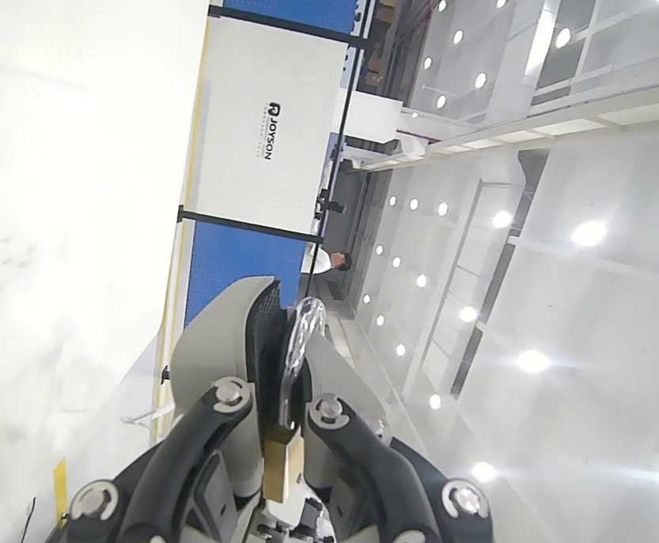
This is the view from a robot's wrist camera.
camera to the surface at column 391, row 163 distance pls
12.33 m.

In this picture, how far from the camera is the surface at column 569, row 218?
7.48 m.

Camera distance of the surface at column 537, row 476?
6.44 m.

What is the distance between the surface at column 626, row 148 and the surface at column 391, row 163, measured point to point?
6.46 m.

What's the distance from my viewpoint to the surface at column 611, row 402?
5.84 m.

The surface at column 525, row 100 or the surface at column 551, row 320: which one is nearer the camera?
The surface at column 551, row 320.

distance camera the surface at column 626, row 148
6.76 m.

Taking depth into account, what's the distance between the surface at column 569, row 218 and the surface at column 551, row 320?
1.94 m.

